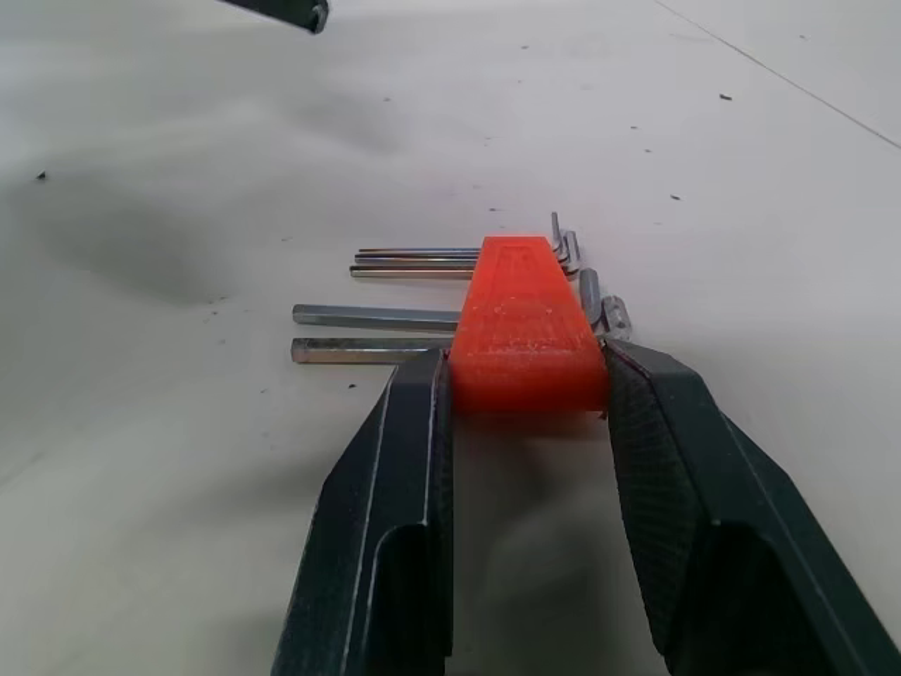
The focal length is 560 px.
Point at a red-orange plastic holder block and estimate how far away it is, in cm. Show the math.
Position in the image: (527, 351)
Opposite edges: (458, 324), (587, 324)
Size in the image = 587 − 458 = 129 px
True size ≈ 2.3 cm
Depth = focal length × true size ÷ size in the image = 560 × 2.3 ÷ 129 = 10.0 cm
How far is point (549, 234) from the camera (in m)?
0.140
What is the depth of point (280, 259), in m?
0.134
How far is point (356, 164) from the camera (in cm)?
16.2
